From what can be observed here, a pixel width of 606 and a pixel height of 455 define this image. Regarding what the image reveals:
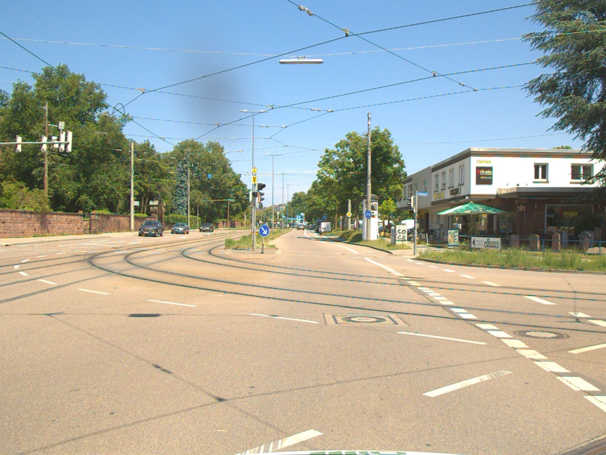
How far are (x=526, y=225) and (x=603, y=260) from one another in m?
19.0

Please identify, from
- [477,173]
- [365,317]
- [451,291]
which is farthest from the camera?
[477,173]

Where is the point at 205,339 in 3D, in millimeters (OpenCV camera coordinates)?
(-1212, 1317, 7637)

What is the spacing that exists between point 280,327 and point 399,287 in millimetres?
6731

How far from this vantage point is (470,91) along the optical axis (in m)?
19.6

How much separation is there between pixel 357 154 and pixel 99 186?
37045 millimetres

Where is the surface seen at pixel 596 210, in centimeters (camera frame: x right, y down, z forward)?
(1884, -106, 3857)

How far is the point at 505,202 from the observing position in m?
45.0

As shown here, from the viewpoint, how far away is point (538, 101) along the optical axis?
32.6 metres

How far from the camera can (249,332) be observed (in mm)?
8234

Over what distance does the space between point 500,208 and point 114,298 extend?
3798 cm

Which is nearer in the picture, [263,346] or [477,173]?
[263,346]

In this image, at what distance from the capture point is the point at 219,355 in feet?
22.0

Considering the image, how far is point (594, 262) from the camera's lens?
23835 mm

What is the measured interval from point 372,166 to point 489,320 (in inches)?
1992

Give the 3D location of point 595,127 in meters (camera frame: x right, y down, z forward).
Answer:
(15.94, -5.18, 32.70)

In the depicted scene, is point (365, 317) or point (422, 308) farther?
point (422, 308)

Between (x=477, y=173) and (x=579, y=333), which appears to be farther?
(x=477, y=173)

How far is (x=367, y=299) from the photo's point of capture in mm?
12463

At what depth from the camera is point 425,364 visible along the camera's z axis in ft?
21.1

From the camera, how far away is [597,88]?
1438 inches

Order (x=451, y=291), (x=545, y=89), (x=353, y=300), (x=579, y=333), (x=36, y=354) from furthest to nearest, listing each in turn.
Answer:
(x=545, y=89)
(x=451, y=291)
(x=353, y=300)
(x=579, y=333)
(x=36, y=354)

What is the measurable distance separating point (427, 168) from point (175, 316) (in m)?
53.1
